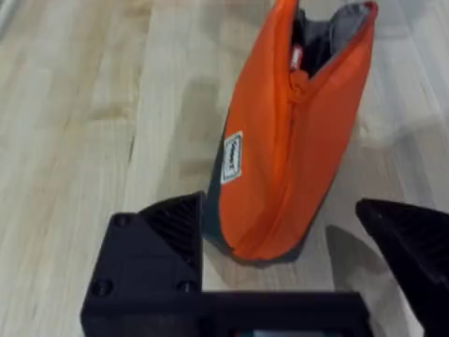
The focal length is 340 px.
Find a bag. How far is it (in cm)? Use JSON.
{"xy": [304, 73], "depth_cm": 20.6}
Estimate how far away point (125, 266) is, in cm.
13.0
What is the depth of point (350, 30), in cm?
25.5
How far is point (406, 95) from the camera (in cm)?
32.2
